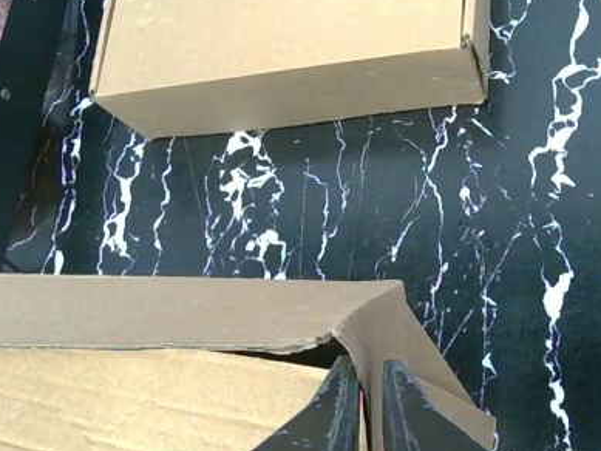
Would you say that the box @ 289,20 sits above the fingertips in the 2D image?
Yes
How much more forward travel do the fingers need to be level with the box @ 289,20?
Roughly 0.283m
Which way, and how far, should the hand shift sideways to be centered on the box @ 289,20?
Left 0.050m
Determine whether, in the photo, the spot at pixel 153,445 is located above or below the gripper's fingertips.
Below
